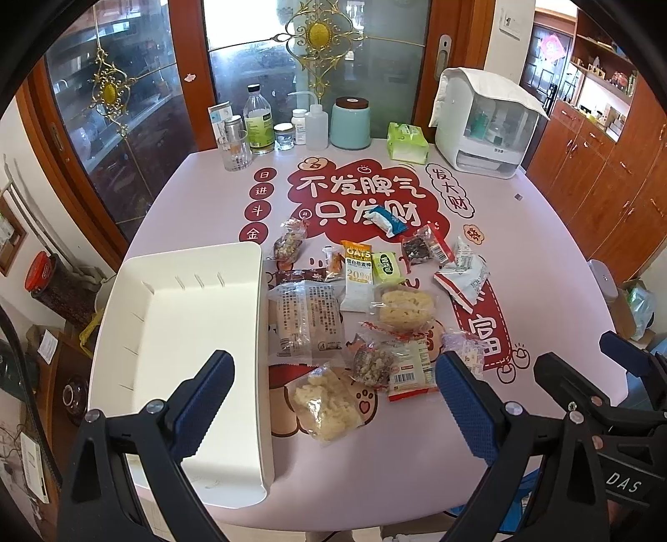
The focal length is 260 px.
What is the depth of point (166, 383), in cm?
29.5
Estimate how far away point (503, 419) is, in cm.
6.0
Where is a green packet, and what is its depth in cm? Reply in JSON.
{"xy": [406, 141], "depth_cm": 56.6}
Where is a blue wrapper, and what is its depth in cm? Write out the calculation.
Pixel: (378, 215)
Endpoints: (371, 209), (399, 233)
Size in the image = sqrt((399 - 371)**2 + (233 - 209)**2) = 37 px
Real size ~ 6.7 cm
Distance from the camera = focal length * real size / size in the image = 260 * 6.7 / 37 = 47.1 cm
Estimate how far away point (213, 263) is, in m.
0.344
